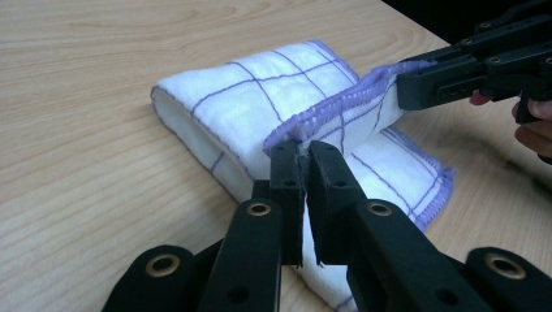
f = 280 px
Next: the spot at (521, 246) or the spot at (513, 79), which is closer to the camera? Use a full sentence. In this photo, of the spot at (521, 246) and the spot at (513, 79), the one closer to the camera is the spot at (513, 79).
Estimate the distance between the camera and the spot at (17, 53). Use a full sentence. From where the picture was taken, the spot at (17, 53) is about 15.8 centimeters away.
So which is further, the spot at (366, 118) or the spot at (344, 35)? Use a full sentence. Between the spot at (366, 118) and the spot at (344, 35), the more distant from the lens is the spot at (344, 35).
I want to know how far the spot at (357, 138) is from the camera. Use a full sentence. From the lens, the spot at (357, 138) is about 15.6 centimeters away.
What distance separates the spot at (538, 144) from the camera? Use a full sentence. In camera coordinates, the spot at (538, 144) has a depth of 20.0 centimeters.
Between the spot at (366, 118) and the spot at (538, 144), what's the distance? Use a full sentence. The vector from the spot at (366, 118) to the spot at (538, 144) has a length of 14.8 centimeters.
